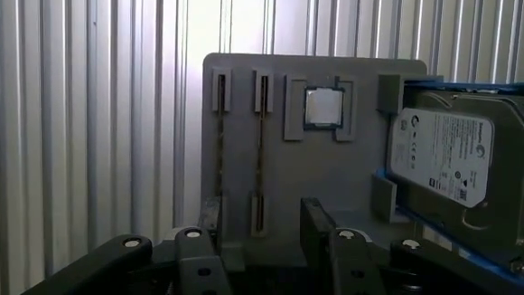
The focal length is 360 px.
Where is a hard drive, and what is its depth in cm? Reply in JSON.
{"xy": [456, 139], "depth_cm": 23.8}
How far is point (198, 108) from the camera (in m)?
0.323
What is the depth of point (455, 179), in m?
0.238
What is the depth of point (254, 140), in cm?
32.1
